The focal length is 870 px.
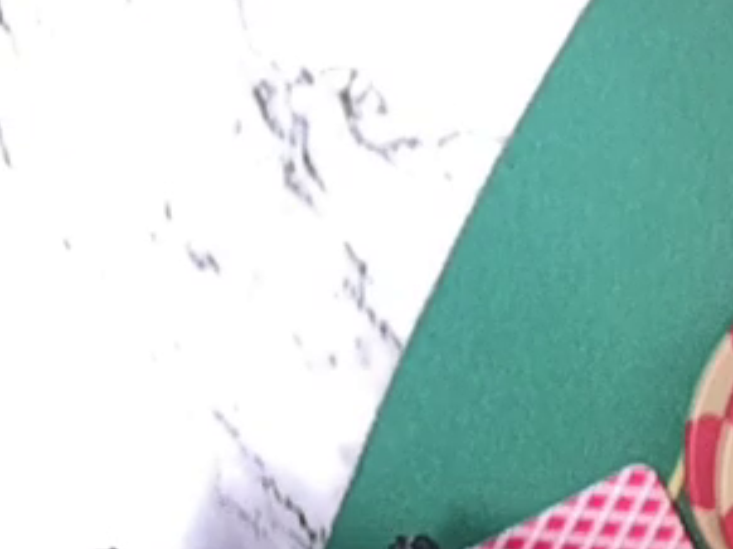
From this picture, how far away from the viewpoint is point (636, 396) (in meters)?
0.102

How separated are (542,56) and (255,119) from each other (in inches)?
1.51

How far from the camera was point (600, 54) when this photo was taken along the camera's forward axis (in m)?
0.105

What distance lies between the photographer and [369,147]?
11.0 cm

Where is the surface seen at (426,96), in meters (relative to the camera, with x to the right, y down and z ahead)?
(0.008, -0.022, 0.109)

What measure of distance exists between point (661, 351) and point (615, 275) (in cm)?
1.1

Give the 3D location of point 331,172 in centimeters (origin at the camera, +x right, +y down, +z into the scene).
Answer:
(-0.4, -1.3, 11.0)

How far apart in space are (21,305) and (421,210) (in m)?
0.056

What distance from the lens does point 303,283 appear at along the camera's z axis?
10.9 centimetres

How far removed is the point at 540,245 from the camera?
0.343 ft

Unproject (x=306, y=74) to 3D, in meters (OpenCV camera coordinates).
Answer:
(-0.008, -0.026, 0.111)

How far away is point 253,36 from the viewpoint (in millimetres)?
112

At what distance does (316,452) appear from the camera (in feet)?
0.355

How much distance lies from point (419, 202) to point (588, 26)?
0.102ft

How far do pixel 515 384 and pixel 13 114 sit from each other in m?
0.078

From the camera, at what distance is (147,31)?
0.114m

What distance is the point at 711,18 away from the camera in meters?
0.103

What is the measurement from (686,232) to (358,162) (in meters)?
0.042
